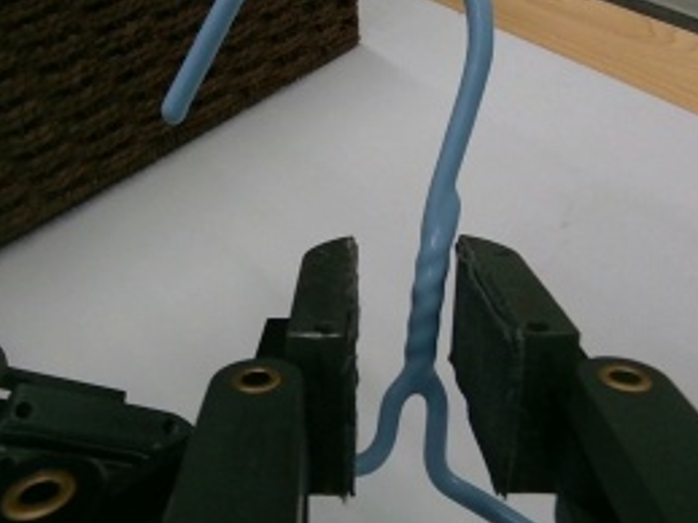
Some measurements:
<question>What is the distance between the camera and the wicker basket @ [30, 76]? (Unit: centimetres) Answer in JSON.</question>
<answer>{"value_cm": 23.6}</answer>
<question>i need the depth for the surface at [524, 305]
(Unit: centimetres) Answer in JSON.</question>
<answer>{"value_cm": 8.0}</answer>
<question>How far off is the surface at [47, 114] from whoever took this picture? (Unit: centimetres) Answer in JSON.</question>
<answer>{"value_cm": 24.8}</answer>
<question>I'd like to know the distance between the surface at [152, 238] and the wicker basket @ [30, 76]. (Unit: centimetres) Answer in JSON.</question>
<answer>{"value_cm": 8.1}</answer>
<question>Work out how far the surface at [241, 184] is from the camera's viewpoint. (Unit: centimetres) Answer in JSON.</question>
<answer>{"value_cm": 28.1}</answer>
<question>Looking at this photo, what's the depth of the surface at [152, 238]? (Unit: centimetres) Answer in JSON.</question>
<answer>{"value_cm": 26.6}</answer>
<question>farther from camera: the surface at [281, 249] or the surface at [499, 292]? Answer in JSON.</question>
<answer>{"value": "surface at [281, 249]"}</answer>
